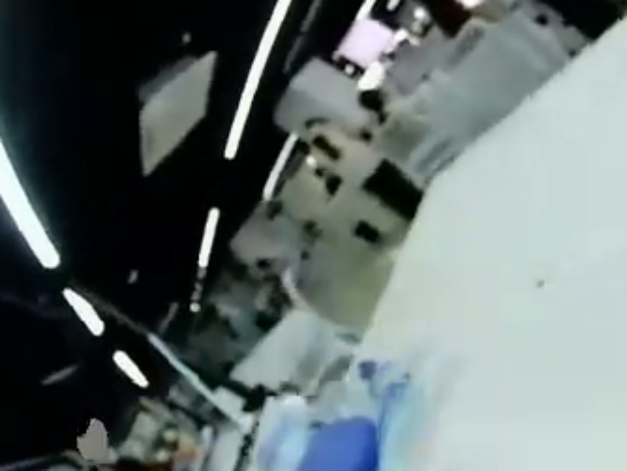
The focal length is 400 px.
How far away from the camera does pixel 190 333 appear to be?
210.37 inches

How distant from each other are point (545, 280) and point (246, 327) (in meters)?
5.15

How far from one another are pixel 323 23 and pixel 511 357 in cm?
553.8

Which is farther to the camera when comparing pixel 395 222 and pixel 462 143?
pixel 395 222

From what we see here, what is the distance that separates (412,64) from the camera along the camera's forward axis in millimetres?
3403

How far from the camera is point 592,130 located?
46.4 cm

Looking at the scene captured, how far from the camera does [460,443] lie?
0.35m

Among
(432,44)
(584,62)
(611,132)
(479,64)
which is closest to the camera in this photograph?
(611,132)

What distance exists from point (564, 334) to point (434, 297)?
32.6 cm

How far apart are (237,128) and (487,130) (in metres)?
4.13

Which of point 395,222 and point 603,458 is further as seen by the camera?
point 395,222

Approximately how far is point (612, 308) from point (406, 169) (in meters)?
2.71

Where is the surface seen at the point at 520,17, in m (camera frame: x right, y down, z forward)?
(0.462, -0.555, 0.762)

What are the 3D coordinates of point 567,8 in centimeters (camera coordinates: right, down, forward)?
(145.9, -152.0, 180.5)

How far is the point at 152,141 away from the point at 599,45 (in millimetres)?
3275

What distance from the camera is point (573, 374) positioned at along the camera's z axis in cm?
27.4

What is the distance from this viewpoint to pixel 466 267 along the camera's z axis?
0.60 meters

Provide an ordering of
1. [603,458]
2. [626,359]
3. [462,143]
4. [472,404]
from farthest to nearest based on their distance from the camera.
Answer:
[462,143] > [472,404] > [626,359] > [603,458]

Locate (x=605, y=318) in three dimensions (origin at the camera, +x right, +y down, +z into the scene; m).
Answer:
(0.255, 0.063, 0.275)

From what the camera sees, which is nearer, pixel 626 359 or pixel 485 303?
pixel 626 359

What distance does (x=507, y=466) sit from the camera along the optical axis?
0.27 metres

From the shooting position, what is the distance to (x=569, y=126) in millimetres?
534

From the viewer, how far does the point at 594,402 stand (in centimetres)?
23.4
